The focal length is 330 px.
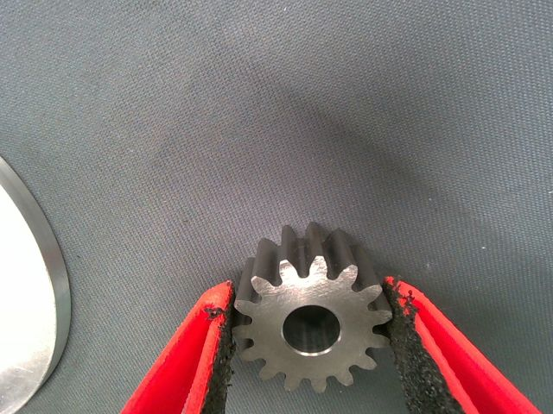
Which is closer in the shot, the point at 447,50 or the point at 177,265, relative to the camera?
the point at 447,50

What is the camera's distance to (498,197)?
0.096 metres

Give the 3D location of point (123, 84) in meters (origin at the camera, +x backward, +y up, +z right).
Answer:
(-0.090, 0.032, -0.043)

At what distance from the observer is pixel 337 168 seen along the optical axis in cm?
9.5

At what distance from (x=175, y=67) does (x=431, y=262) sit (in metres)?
0.094

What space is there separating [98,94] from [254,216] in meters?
0.055

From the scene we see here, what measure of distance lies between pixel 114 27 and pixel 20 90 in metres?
0.033

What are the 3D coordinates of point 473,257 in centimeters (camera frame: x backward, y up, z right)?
(-10.2, -1.7, 5.9)

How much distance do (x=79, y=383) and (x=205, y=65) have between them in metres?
0.121

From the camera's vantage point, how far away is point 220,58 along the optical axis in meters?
0.087

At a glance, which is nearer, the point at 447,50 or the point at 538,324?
the point at 447,50

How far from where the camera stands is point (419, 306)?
0.251 ft

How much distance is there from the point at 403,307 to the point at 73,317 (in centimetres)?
10.7

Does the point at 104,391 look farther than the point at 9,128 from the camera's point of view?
Yes

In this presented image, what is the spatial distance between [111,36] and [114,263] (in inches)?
2.64

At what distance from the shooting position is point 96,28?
86 millimetres

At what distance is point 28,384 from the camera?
4.50 inches

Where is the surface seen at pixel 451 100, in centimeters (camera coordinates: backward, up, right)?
(-8.9, 2.8, 4.6)

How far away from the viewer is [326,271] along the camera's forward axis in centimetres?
7.8

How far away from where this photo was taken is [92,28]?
8.6 cm

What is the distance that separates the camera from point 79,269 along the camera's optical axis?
0.351 feet
